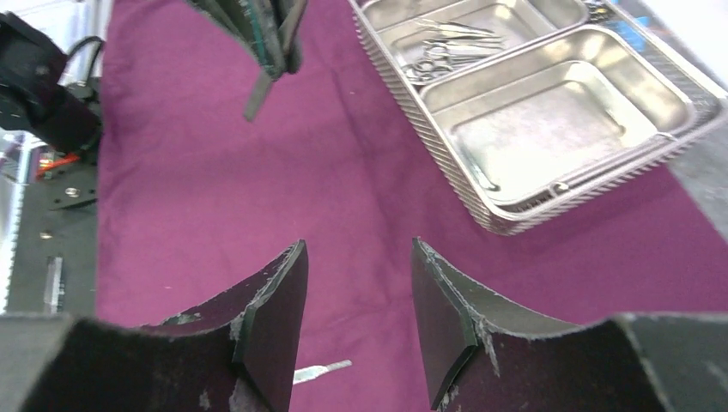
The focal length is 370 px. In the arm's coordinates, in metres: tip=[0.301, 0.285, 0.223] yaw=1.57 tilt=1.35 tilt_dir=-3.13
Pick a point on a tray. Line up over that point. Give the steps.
Tray: at (552, 109)
Going straight down, the gripper lands at: (373, 329)
Error right in the picture ≈ 0.208 m
Error up in the picture ≈ 0.236 m
Picture right, in the arm's axes = (cos(yaw), sin(yaw)) = (cos(1.57), sin(1.57)) = (0.001, 1.000)
Picture up, in the arm's axes = (-sin(yaw), cos(yaw)) = (-1.000, 0.001)
Move = error right * picture right + error up * picture up = 0.208 * (0.001, 1.000) + 0.236 * (-1.000, 0.001) = (-0.236, 0.208) m
Target = tip + move = (0.301, 0.285) + (-0.236, 0.208) = (0.065, 0.493) m
Distance to move = sqrt((-0.236)^2 + 0.208^2) = 0.315 m
Lined up to begin with (within 0.02 m)? 0.315 >= 0.02, so no
